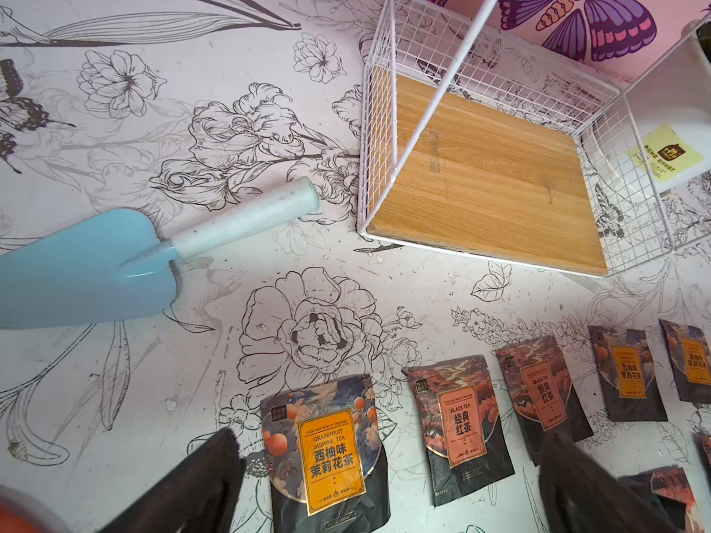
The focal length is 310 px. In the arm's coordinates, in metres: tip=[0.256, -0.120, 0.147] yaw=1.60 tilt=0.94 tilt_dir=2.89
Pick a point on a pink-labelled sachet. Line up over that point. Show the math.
Pink-labelled sachet: at (461, 426)
Going straight down, the gripper lands at: (321, 433)
Error right in the picture ≈ 0.109 m
Error up in the picture ≈ 0.003 m
Picture right, in the arm's axes = (cos(yaw), sin(yaw)) = (cos(1.60), sin(1.60)) = (-0.029, 1.000)
Picture up, in the arm's axes = (-sin(yaw), cos(yaw)) = (-1.000, -0.029)
Move = error right * picture right + error up * picture up = 0.109 * (-0.029, 1.000) + 0.003 * (-1.000, -0.029) = (-0.006, 0.109) m
Goal = tip + move = (0.256, -0.120) + (-0.006, 0.109) = (0.250, -0.011) m
Distance to move = sqrt((-0.006)^2 + 0.109^2) = 0.109 m
Already lined up (within 0.02 m)? 0.109 >= 0.02, so no
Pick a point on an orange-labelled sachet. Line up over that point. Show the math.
Orange-labelled sachet: at (330, 461)
Going straight down, the gripper lands at: (321, 433)
Error right in the picture ≈ 0.009 m
Error up in the picture ≈ -0.015 m
Picture right, in the arm's axes = (cos(yaw), sin(yaw)) = (cos(1.60), sin(1.60)) = (-0.029, 1.000)
Picture up, in the arm's axes = (-sin(yaw), cos(yaw)) = (-1.000, -0.029)
Move = error right * picture right + error up * picture up = 0.009 * (-0.029, 1.000) + (-0.015) * (-1.000, -0.029) = (0.015, 0.009) m
Goal = tip + move = (0.256, -0.120) + (0.015, 0.009) = (0.271, -0.111) m
Distance to move = sqrt(0.015^2 + 0.009^2) = 0.017 m
Already lined up (within 0.02 m)? 0.017 < 0.02, so yes
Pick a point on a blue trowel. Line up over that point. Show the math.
Blue trowel: at (73, 268)
Going straight down, the gripper lands at: (321, 433)
Error right in the picture ≈ -0.157 m
Error up in the picture ≈ 0.086 m
Picture right, in the arm's axes = (cos(yaw), sin(yaw)) = (cos(1.60), sin(1.60)) = (-0.029, 1.000)
Picture up, in the arm's axes = (-sin(yaw), cos(yaw)) = (-1.000, -0.029)
Move = error right * picture right + error up * picture up = -0.157 * (-0.029, 1.000) + 0.086 * (-1.000, -0.029) = (-0.081, -0.159) m
Goal = tip + move = (0.256, -0.120) + (-0.081, -0.159) = (0.175, -0.279) m
Distance to move = sqrt((-0.081)^2 + (-0.159)^2) = 0.178 m
Already lined up (within 0.02 m)? 0.178 >= 0.02, so no
